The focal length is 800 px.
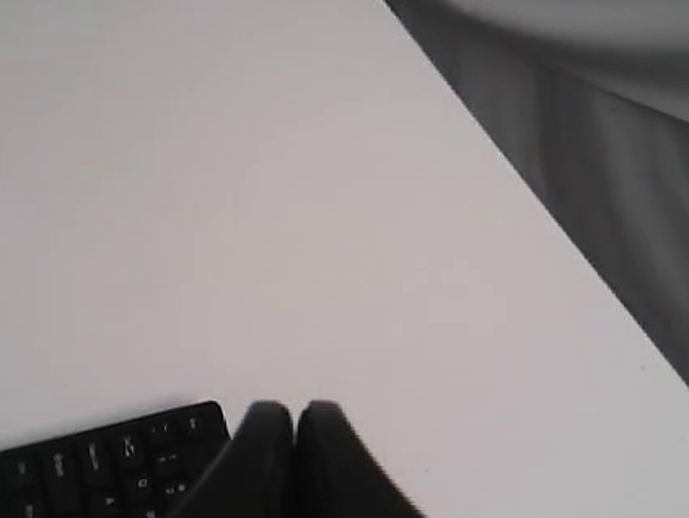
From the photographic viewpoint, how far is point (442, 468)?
19.99 inches

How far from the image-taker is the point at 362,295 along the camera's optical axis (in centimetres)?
58.5

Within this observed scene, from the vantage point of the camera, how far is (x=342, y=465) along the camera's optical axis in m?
0.09

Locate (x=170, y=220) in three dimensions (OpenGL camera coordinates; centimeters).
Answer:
(-13.0, 2.9, -59.2)

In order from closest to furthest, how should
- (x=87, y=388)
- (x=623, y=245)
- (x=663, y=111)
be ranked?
(x=87, y=388) → (x=663, y=111) → (x=623, y=245)

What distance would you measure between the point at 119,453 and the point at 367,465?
378mm

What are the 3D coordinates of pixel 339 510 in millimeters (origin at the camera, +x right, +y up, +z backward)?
(-1, -26, -83)

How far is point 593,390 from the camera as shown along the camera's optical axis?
57.7 centimetres

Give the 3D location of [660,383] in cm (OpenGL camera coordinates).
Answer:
(22.5, -9.0, -59.6)

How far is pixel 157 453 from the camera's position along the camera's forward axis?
0.45 m

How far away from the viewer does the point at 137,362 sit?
0.51 m

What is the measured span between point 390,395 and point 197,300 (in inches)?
5.75

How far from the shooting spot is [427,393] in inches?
21.33

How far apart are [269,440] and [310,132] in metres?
0.61

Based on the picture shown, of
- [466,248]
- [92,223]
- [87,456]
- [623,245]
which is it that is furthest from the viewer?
[623,245]

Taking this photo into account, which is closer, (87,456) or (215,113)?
(87,456)

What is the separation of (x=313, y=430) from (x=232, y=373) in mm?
421

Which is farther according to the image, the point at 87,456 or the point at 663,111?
the point at 663,111

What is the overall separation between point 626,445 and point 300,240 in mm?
266

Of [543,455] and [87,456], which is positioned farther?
[543,455]

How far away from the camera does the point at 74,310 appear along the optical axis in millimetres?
520

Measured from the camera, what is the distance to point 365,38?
810 mm

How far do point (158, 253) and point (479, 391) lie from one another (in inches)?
9.62
